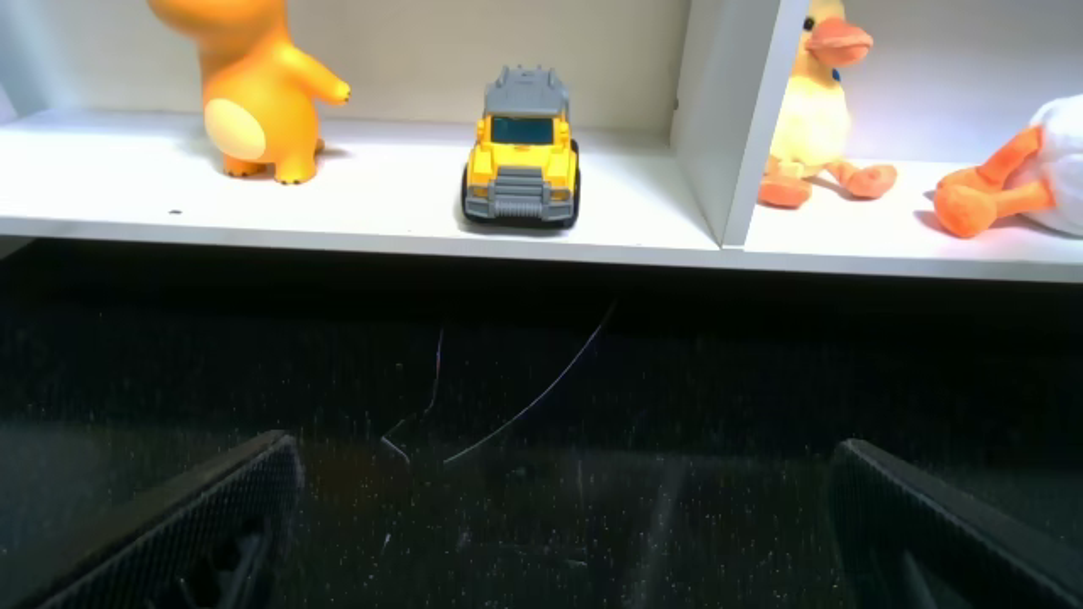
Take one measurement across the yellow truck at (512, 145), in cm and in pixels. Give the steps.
Real span ≈ 5.3 cm
Edge pixels: (476, 143), (577, 149)
Span in pixels = sqrt((577 - 476)^2 + (149 - 143)^2) = 101 px
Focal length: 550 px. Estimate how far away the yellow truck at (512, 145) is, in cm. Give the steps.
Depth = focal length * real span / span in pixels = 550 * 5.3 / 101 = 28.9 cm
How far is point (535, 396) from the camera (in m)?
0.33
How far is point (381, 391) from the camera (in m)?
0.33
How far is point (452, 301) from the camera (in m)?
0.41
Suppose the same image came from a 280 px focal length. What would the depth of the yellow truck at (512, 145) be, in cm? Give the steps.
Depth = focal length * real span / span in pixels = 280 * 5.3 / 101 = 14.7 cm
